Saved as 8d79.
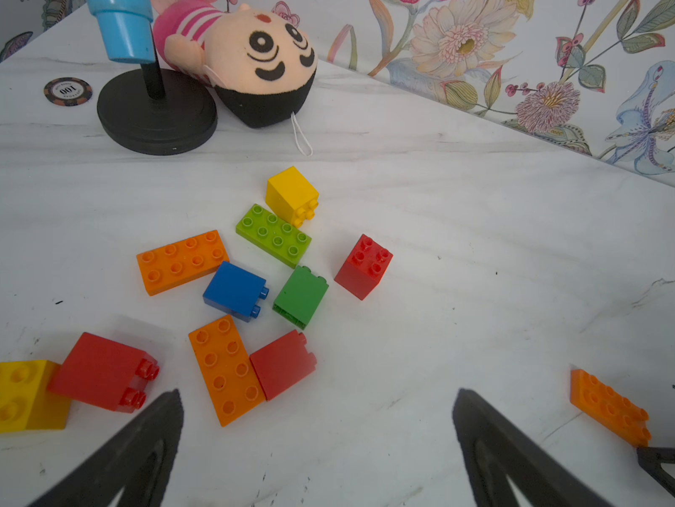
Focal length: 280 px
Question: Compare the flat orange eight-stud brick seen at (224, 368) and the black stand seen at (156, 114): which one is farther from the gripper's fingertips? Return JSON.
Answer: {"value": "black stand"}

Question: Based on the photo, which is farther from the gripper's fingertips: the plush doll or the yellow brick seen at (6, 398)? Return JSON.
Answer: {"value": "plush doll"}

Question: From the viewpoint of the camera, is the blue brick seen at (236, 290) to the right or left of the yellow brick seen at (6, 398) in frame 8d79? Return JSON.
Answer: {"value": "right"}

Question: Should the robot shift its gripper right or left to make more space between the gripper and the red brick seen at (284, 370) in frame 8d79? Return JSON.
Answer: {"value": "right"}

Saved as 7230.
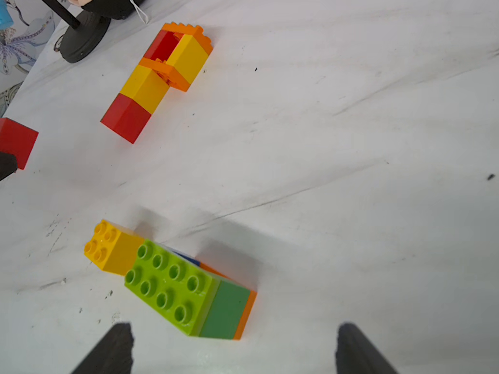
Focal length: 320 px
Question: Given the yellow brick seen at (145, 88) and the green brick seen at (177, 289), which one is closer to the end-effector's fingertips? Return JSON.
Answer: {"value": "green brick"}

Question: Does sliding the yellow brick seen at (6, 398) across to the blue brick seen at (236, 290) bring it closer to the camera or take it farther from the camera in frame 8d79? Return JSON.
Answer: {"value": "farther"}

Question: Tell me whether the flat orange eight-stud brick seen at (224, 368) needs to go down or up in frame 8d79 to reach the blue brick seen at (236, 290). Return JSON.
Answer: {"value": "up"}

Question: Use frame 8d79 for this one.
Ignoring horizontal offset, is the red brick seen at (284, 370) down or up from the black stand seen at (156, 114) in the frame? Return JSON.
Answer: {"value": "down"}

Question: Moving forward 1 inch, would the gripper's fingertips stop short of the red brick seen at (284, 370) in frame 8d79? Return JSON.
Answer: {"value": true}

